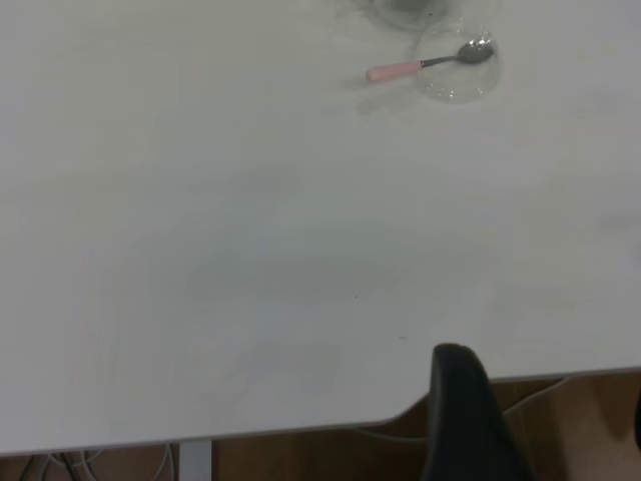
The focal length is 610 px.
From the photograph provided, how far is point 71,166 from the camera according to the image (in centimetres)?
53.4

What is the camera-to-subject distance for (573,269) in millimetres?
504

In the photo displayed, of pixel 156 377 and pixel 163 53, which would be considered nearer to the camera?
pixel 156 377

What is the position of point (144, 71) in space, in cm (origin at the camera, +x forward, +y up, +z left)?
(57.8, 16.5, 17.1)

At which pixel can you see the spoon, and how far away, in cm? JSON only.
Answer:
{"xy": [411, 68], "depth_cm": 58.0}

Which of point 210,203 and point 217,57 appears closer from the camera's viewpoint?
point 210,203

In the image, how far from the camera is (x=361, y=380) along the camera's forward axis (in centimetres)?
46.4

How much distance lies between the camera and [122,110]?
559 mm

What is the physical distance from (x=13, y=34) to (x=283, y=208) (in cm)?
32.3

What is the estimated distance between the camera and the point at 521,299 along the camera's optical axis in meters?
0.492

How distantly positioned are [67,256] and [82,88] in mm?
168

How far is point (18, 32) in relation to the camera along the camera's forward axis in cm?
59.5

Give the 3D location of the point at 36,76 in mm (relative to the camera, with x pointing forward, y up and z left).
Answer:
(573, 158, 269)

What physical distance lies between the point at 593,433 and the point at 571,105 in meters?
0.841

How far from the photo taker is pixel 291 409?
1.491ft

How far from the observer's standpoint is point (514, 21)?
610 millimetres

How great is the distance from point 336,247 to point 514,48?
0.273m

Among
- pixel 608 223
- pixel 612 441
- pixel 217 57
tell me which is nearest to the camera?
pixel 608 223
